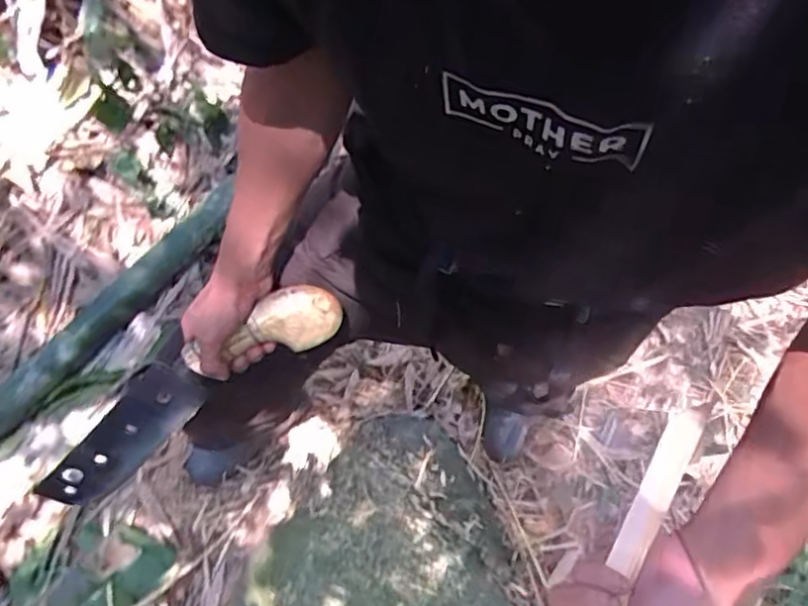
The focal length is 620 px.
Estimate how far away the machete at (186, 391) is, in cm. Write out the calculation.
Opposite edges: (33, 491), (324, 289)
True size ≈ 37.6 cm
Apparent size = √((324 - 33)² + (491 - 289)²) = 354 px
Distance = focal length × true size / apparent size = 620 × 37.6 / 354 = 65.9 cm
